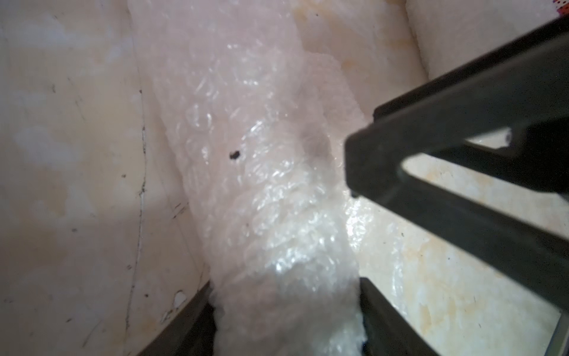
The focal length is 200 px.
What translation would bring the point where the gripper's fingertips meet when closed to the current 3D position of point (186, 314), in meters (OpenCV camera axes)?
(-0.036, -0.005, -0.025)

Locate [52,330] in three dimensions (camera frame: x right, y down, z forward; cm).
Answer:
(-10.1, 6.2, 8.5)

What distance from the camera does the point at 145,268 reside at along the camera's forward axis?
3.98 inches

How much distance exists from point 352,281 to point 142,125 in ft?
0.418

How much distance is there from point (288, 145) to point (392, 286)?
0.153m

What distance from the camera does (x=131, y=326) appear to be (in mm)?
95

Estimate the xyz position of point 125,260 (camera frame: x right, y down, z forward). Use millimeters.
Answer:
(-80, 39, 98)

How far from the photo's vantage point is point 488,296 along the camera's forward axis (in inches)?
8.11

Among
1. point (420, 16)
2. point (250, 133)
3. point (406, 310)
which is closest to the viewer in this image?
point (250, 133)

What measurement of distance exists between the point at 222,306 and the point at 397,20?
11.73 inches

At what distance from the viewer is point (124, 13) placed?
0.379 feet

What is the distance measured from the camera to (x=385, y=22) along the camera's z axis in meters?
0.216

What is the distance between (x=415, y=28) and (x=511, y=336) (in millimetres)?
328

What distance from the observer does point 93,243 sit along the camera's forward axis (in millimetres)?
95

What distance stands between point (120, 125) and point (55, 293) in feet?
0.250

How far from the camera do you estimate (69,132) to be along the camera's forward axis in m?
0.097

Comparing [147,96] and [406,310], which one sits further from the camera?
[406,310]

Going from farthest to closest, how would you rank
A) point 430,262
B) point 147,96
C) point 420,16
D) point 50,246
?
1. point 420,16
2. point 430,262
3. point 147,96
4. point 50,246

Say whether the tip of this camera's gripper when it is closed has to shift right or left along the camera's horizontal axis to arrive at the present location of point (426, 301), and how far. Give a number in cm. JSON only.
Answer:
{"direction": "right", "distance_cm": 11.9}

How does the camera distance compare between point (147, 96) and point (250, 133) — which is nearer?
point (250, 133)

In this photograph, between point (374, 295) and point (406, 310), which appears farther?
point (406, 310)

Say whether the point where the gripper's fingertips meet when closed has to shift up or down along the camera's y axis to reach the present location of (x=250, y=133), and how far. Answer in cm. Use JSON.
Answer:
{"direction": "up", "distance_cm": 6.4}

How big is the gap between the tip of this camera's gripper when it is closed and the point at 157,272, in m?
0.067

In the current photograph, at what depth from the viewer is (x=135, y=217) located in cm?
10.3

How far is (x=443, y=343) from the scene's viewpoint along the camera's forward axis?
170 millimetres

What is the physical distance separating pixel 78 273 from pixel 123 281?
18 millimetres

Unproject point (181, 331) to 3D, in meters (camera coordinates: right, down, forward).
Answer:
(-0.034, 0.047, 0.064)
